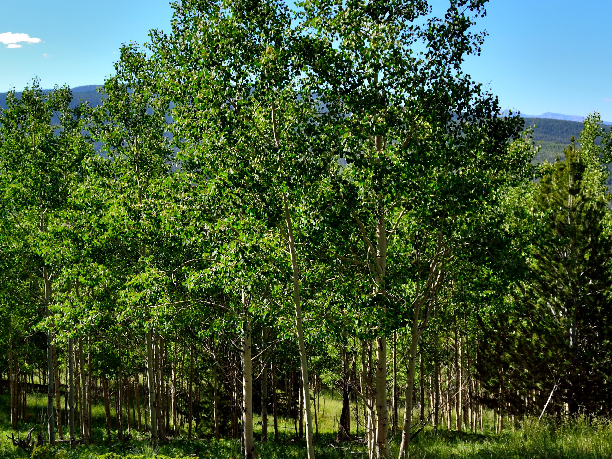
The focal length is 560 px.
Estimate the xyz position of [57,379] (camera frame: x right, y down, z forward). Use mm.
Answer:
(-16514, 9920, 35394)

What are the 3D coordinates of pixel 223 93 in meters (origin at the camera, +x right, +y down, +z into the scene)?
(-2.03, -3.29, 13.47)

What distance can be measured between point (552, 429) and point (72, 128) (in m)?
26.7

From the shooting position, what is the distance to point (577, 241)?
2327cm

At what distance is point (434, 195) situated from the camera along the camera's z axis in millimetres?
13776

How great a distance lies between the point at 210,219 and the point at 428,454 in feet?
33.2

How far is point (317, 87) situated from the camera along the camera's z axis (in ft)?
44.5

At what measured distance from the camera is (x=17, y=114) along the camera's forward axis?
27.8 m

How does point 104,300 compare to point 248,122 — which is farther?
point 104,300

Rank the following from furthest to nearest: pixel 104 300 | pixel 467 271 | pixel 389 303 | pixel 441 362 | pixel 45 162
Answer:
pixel 441 362 > pixel 45 162 > pixel 104 300 > pixel 467 271 > pixel 389 303

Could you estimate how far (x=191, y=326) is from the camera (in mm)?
19600

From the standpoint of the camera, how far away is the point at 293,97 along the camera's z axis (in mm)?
13266

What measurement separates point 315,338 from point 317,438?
73.3 feet

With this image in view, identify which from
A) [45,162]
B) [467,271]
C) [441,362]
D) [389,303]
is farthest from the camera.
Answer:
[441,362]

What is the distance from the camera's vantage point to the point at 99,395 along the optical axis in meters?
46.8

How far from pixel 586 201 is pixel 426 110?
13.6m

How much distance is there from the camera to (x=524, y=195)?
30.4m

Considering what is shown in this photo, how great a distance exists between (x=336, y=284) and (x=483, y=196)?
4.15 m

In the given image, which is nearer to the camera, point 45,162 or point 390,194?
point 390,194

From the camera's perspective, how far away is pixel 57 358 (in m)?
31.1

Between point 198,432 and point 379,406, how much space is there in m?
25.8

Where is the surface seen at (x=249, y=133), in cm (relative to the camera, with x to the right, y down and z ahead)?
(-141, -233, 1349)
